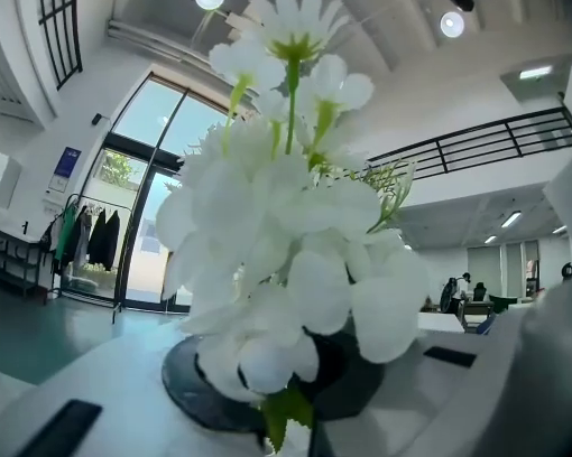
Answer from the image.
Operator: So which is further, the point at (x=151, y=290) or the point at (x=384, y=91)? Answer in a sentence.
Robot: That's the point at (x=384, y=91).
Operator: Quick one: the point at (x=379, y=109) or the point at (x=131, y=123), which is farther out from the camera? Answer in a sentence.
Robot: The farther one is the point at (x=379, y=109).
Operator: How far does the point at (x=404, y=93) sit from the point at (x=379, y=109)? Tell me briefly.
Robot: Roughly 0.78 m in a straight line.
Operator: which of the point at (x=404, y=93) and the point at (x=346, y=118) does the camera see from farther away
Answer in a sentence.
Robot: I think the point at (x=346, y=118).
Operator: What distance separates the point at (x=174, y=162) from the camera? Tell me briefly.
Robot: Close to 2.59 m.
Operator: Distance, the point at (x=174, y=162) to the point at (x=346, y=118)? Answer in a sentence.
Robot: I'd say 4.86 m.
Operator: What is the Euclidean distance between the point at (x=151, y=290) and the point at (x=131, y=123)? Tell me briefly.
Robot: Best guess: 3.07 m.
